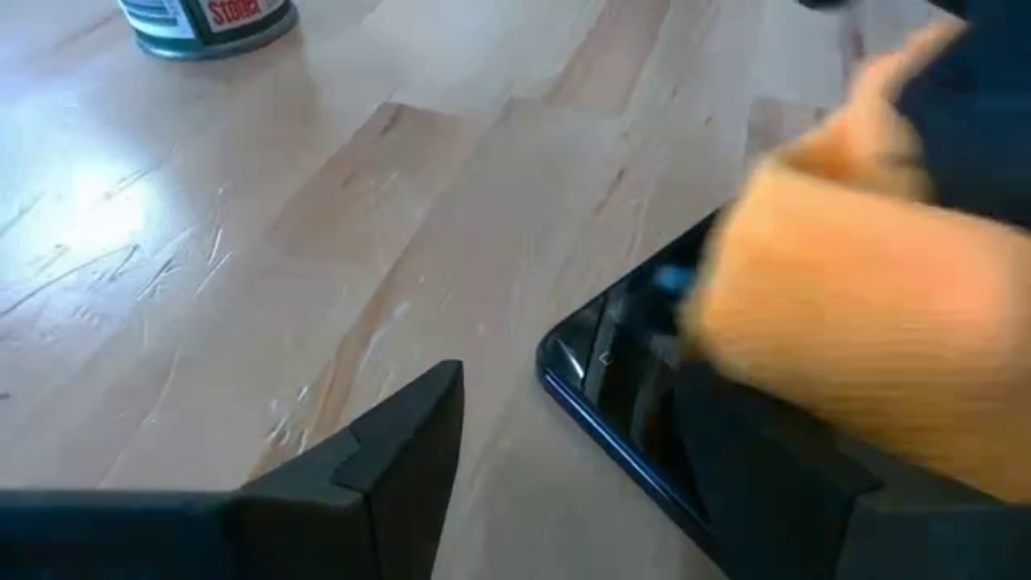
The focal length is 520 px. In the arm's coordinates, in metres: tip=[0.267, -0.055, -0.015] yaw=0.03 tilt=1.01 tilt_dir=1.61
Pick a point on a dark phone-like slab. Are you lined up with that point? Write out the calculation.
Dark phone-like slab: pixel (621, 387)
Going straight down, the gripper lands at: (561, 430)
Error right in the picture: about 0.015 m
Error up in the picture: about 0.011 m
Picture right, in the arm's axes = (cos(yaw), sin(yaw)) = (cos(0.03), sin(0.03)) = (1.000, 0.030)
Picture up, in the arm's axes = (-sin(yaw), cos(yaw)) = (-0.030, 1.000)
Move = error right * picture right + error up * picture up = 0.015 * (1.000, 0.030) + 0.011 * (-0.030, 1.000) = (0.015, 0.011) m
Goal = tip + move = (0.267, -0.055) + (0.015, 0.011) = (0.282, -0.044) m
Distance to move = sqrt(0.015^2 + 0.011^2) = 0.019 m
Lined up (within 0.02 m)? 0.019 < 0.02, so yes
